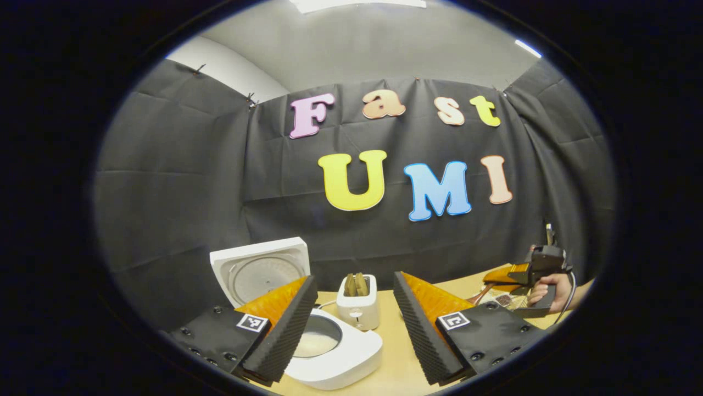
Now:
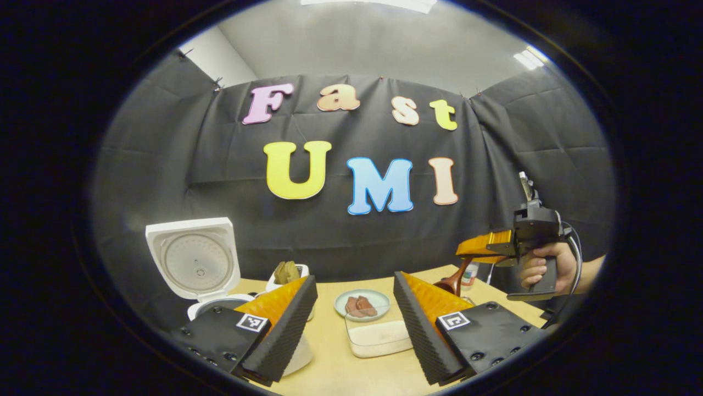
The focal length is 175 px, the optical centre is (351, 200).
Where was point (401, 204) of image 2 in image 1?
[459, 207]
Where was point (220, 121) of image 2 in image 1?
[265, 137]
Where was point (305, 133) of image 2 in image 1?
[357, 143]
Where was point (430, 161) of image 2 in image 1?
[482, 161]
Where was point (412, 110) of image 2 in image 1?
[456, 110]
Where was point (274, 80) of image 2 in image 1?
[312, 91]
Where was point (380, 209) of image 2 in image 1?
[440, 213]
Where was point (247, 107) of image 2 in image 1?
[291, 121]
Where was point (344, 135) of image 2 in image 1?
[396, 142]
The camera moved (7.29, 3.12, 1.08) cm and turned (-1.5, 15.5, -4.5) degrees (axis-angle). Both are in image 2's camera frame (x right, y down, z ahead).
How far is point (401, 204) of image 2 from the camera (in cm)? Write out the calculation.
In image 1: (459, 207)
Lens distortion: too large to triangulate
Depth ≈ 91.7 cm
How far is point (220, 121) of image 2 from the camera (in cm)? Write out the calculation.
In image 1: (265, 137)
Lens distortion: too large to triangulate
Depth ≈ 77.5 cm
